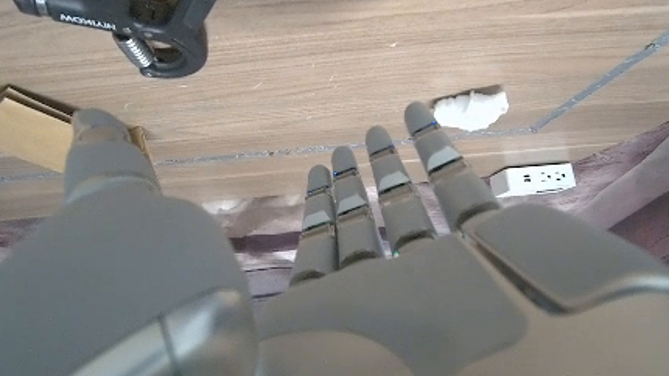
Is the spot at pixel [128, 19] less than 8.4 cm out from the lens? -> No.
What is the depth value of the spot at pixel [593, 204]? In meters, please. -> I'd estimate 0.744 m.
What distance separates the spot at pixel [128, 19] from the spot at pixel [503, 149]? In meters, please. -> I'd say 0.560 m.
